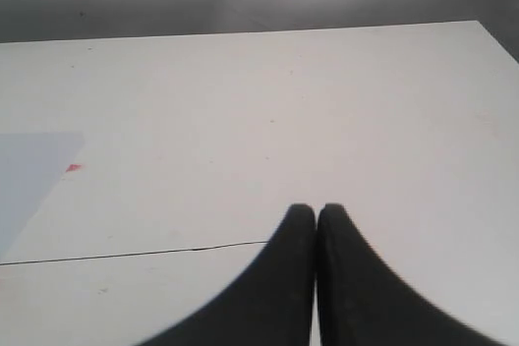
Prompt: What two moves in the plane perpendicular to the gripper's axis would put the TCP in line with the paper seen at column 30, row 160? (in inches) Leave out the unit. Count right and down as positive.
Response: (-9.7, 4.2)

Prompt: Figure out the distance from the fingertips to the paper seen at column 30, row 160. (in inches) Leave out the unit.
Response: 15.9

